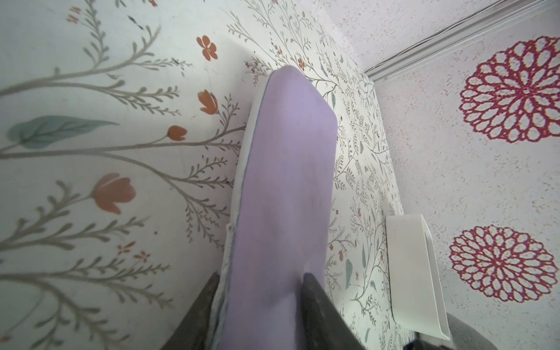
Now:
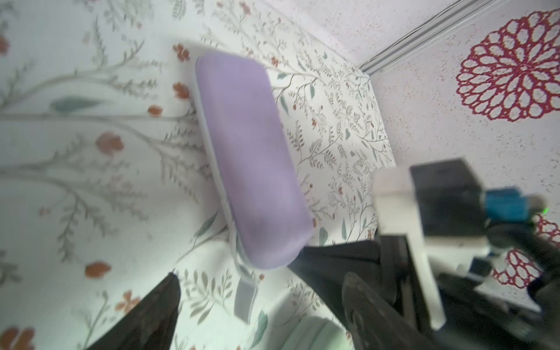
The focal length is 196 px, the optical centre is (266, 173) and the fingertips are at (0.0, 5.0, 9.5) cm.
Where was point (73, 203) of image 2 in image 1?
[54, 310]
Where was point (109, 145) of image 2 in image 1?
[113, 195]
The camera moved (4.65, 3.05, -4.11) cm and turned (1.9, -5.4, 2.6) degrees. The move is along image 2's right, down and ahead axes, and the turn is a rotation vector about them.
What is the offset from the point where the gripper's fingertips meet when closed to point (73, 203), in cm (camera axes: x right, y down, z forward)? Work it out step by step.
Same point in image 1: (54, 310)
Lens distortion: small
Corrected for the turn = (54, 310) rotated by (-1.9, 5.4, -2.6) degrees = (92, 316)
Parallax in y = 316 - 203 = 113 px
Pixels from centre = 316 - 173 = 143 px
Depth = (focal length * move down - pixels from centre * move ahead) / parallax = (196 * 3.05 - 143 * (-4.11)) / 113 = (597.8 - (-587.73)) / 113 = 1185.53 / 113 = 10.5 cm
Right of the camera = (x - centre x) * depth / focal length = (73 - 266) * 10.5 / 196 = -10.3 cm
Down from the camera = (y - centre y) * depth / focal length = (203 - 173) * 10.5 / 196 = 1.6 cm
Offset = (right, down, depth) - fingertips = (-10.3, 1.6, 10.5) - (0.0, 5.0, 9.5) = (-10.3, -3.4, 1.0) cm
Between the fingers? no
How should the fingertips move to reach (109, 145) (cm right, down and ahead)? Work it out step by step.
Same point in image 1: (113, 195)
Lens distortion: small
Corrected for the turn = (113, 195) rotated by (-1.9, 5.4, -2.6) degrees = (141, 206)
Parallax in y = 206 - 145 = 61 px
Pixels from centre = 206 - 173 = 33 px
Depth = (focal length * move down - pixels from centre * move ahead) / parallax = (196 * 3.05 - 33 * (-4.11)) / 61 = (597.8 - (-135.63)) / 61 = 733.43 / 61 = 12.0 cm
Right of the camera = (x - centre x) * depth / focal length = (109 - 266) * 12.0 / 196 = -9.6 cm
Down from the camera = (y - centre y) * depth / focal length = (145 - 173) * 12.0 / 196 = -1.7 cm
Offset = (right, down, depth) - fingertips = (-9.6, -1.7, 12.0) - (0.0, 5.0, 9.5) = (-9.6, -6.7, 2.5) cm
Between the fingers? no
